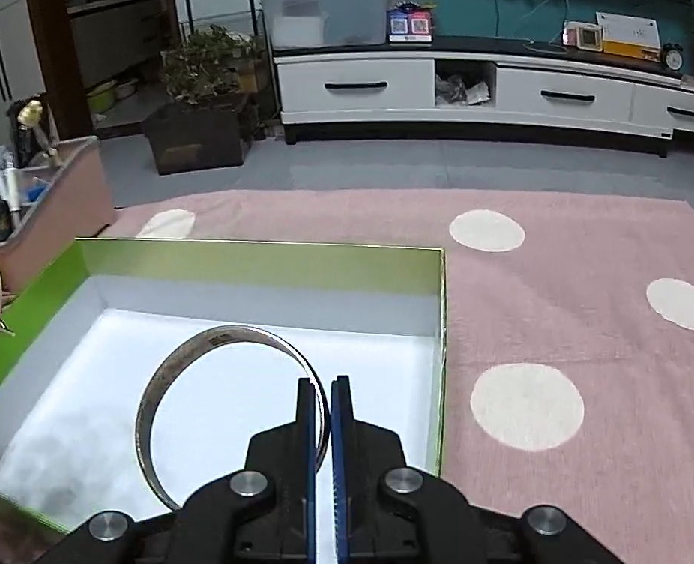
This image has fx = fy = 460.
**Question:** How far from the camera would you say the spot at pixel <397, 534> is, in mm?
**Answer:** The depth is 71 millimeters.

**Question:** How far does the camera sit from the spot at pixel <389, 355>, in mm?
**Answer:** Maybe 302 millimeters.

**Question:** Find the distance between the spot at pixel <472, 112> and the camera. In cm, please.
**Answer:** It's about 166 centimeters away.

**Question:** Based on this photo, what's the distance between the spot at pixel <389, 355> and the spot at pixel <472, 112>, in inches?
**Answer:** roughly 63 inches

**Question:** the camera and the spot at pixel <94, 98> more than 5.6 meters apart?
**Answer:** no

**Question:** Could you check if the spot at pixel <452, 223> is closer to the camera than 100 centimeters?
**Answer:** yes

